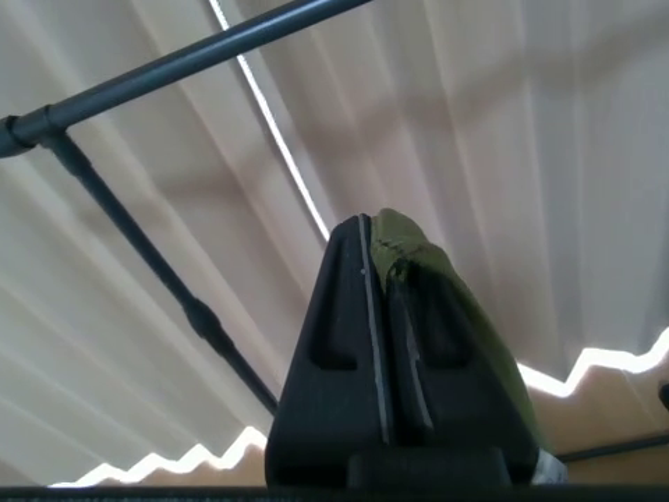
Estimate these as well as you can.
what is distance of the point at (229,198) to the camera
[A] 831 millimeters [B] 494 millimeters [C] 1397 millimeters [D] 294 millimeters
A
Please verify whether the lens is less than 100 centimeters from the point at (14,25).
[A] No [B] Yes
B
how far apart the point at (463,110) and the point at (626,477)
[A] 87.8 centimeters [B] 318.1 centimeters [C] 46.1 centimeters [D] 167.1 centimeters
A
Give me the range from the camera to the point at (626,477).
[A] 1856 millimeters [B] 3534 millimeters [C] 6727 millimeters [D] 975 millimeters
D
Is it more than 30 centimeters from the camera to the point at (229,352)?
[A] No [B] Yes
B
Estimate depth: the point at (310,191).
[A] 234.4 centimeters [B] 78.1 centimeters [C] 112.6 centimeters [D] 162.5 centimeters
B
